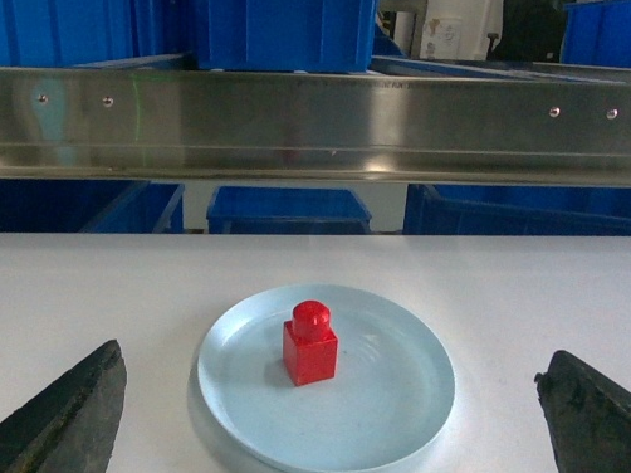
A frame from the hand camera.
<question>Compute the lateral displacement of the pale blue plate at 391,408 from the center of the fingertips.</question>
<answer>Right by 6.0 centimetres.</answer>
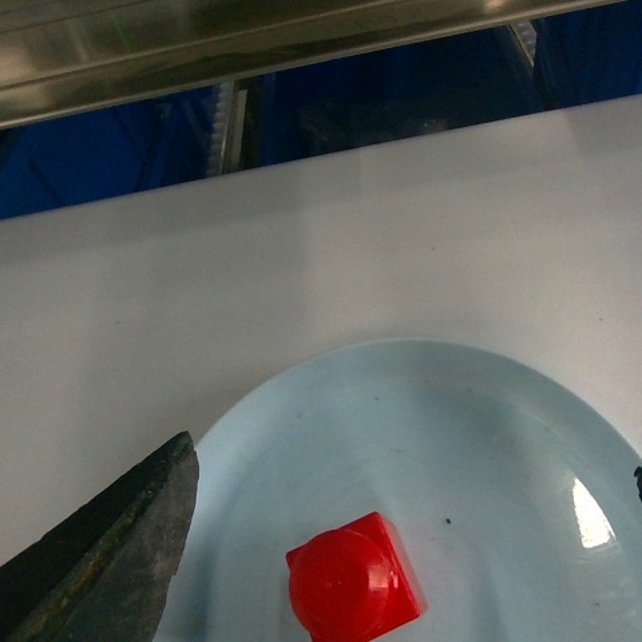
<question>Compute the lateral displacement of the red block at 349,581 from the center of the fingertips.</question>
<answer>Left by 1.5 centimetres.</answer>
